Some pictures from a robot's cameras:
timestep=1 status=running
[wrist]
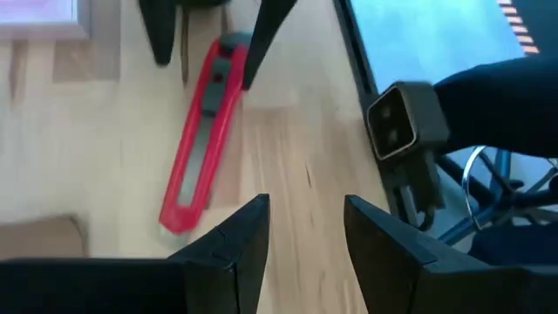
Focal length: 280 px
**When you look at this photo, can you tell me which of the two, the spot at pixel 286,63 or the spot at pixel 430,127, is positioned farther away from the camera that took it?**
The spot at pixel 286,63.

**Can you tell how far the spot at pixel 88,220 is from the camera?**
183 mm.

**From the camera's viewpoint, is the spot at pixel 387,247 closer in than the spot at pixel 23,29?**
Yes.

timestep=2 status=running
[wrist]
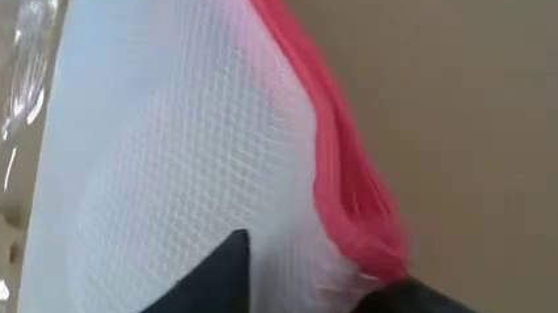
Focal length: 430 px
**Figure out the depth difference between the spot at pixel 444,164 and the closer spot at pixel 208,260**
130 mm.

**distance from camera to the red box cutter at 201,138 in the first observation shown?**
202 mm.

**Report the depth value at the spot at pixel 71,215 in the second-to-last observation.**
182 mm.

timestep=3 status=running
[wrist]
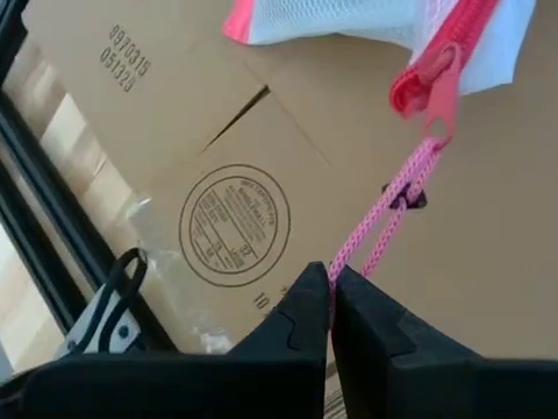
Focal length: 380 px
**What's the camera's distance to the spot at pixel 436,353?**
57 mm.

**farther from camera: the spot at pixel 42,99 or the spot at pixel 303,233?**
The spot at pixel 42,99.

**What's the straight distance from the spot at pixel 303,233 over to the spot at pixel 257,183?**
46 mm.

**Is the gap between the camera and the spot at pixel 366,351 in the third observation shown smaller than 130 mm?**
Yes.

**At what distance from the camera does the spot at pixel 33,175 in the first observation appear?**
186 mm.

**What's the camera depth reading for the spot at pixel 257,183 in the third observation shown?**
250 mm.

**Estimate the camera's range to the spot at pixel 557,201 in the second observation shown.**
194 mm.

